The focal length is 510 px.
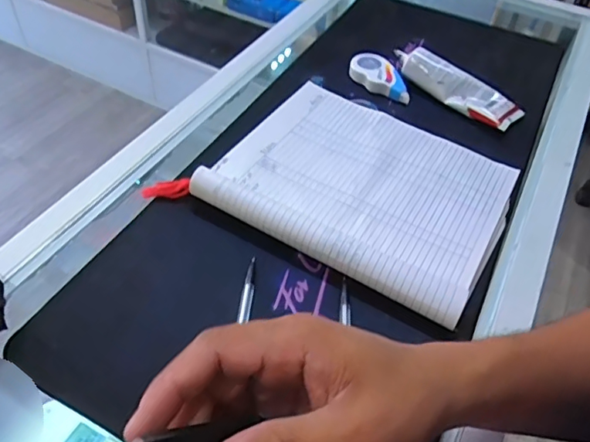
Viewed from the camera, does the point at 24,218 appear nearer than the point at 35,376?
No

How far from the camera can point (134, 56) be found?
6.180 ft

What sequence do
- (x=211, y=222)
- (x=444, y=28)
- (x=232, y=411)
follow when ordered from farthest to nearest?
(x=444, y=28)
(x=211, y=222)
(x=232, y=411)

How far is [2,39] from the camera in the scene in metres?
2.12

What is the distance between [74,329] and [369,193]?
0.878ft

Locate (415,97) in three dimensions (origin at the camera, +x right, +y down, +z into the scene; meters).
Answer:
(0.134, -0.137, 0.573)

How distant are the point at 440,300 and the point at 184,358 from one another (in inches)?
9.10

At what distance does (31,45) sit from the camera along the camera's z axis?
6.752 feet

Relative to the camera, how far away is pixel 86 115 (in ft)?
6.55

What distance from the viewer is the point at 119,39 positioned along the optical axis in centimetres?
186.3

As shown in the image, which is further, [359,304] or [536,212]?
[536,212]

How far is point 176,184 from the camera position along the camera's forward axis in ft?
1.53

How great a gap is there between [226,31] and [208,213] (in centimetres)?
138.9

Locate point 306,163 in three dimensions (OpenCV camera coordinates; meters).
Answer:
(0.011, -0.055, 0.490)

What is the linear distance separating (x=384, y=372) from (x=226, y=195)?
24.8 centimetres

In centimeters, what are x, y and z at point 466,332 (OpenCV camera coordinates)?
(12.8, 8.4, 38.6)

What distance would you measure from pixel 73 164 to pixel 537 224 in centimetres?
169.6

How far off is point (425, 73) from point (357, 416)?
45.2 centimetres

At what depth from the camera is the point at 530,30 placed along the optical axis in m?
0.82

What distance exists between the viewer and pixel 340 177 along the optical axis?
1.576ft

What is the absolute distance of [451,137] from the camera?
52.6 centimetres

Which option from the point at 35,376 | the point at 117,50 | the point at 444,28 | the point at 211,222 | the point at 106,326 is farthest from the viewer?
the point at 117,50

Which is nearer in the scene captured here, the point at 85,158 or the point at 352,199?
the point at 352,199
